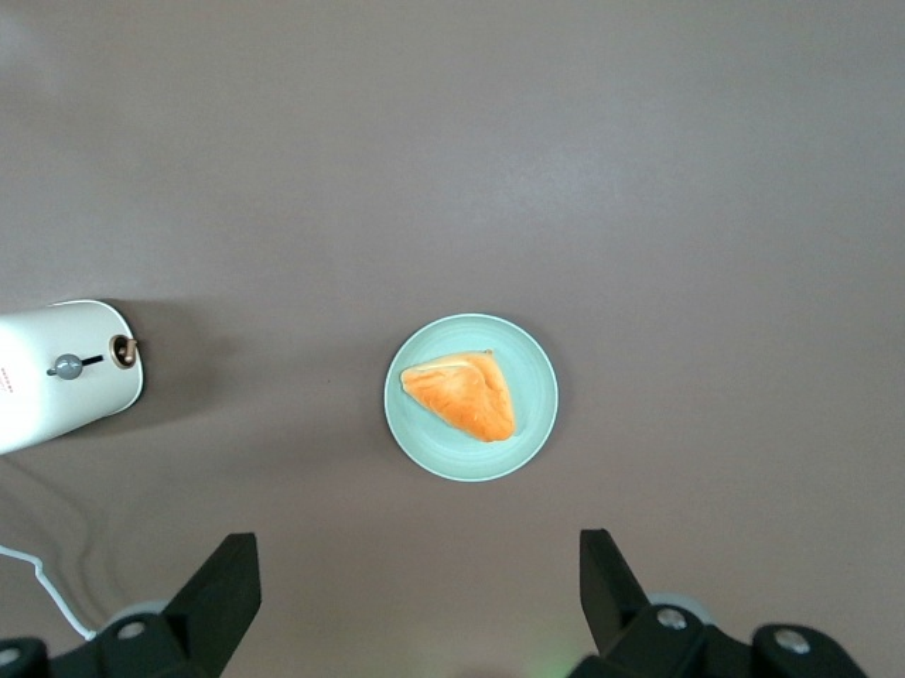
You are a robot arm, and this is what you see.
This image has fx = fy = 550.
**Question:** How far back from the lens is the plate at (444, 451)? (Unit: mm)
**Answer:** Approx. 646 millimetres.

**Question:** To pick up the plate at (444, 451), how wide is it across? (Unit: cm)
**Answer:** Approx. 20.0 centimetres.

